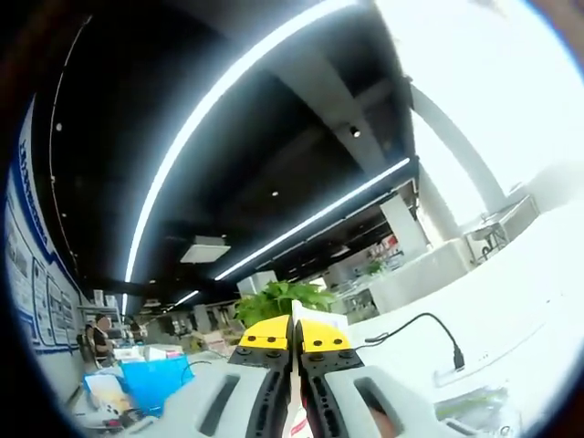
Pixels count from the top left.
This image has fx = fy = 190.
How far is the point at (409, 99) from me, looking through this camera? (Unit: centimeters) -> 214.3 centimeters, roughly.
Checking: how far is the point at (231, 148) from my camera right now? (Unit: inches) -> The camera is 85.2 inches from the point at (231, 148).
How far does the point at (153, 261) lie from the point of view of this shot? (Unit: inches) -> That's 135.5 inches.
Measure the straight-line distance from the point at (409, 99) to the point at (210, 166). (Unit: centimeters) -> I'd say 303.2 centimeters.
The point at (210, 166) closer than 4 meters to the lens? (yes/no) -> yes
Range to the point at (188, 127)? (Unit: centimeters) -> It's 138.1 centimeters away.
